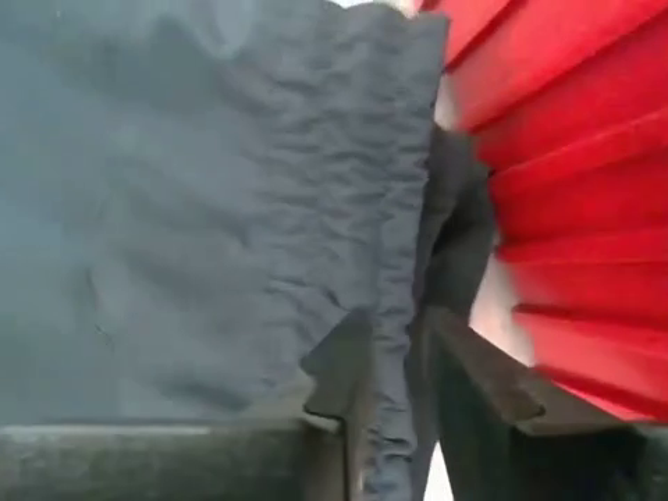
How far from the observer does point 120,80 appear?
186 mm

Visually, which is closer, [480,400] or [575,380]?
[480,400]

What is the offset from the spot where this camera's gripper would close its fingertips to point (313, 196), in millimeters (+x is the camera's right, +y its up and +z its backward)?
(-23, 40, -67)

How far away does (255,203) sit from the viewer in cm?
18.0

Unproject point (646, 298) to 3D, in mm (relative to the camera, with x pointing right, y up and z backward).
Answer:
(101, -15, -139)

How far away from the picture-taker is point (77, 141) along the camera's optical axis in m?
0.185

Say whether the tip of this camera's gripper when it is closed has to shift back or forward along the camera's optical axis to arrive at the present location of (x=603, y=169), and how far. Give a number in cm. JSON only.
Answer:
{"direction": "forward", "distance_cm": 3.0}

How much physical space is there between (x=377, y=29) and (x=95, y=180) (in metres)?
0.126

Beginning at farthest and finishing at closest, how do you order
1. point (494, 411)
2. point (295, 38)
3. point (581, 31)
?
1. point (295, 38)
2. point (581, 31)
3. point (494, 411)

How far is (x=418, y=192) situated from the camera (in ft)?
0.544

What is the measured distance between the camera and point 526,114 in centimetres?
16.9

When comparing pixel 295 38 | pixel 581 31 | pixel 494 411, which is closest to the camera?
pixel 494 411

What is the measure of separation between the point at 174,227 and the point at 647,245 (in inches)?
6.56

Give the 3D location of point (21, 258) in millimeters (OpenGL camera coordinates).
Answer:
(-120, -3, -177)

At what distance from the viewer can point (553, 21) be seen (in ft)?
0.454

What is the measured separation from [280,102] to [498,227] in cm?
12.0

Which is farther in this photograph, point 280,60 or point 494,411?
point 280,60

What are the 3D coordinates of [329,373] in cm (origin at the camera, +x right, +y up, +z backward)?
(-0.1, -1.9, -7.1)

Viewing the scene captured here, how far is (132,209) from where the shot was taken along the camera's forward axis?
18.2 centimetres

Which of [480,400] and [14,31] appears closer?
[480,400]

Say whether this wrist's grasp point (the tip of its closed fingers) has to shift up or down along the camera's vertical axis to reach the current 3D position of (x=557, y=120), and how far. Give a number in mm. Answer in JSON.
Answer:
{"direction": "up", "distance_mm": 64}

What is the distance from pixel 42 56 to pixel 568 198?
0.212 m

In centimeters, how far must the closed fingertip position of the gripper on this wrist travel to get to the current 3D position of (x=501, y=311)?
13.6

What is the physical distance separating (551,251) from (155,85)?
0.579 ft

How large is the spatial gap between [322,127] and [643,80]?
105 mm

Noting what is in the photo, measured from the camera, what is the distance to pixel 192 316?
179 millimetres

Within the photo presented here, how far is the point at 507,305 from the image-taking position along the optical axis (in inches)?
8.86
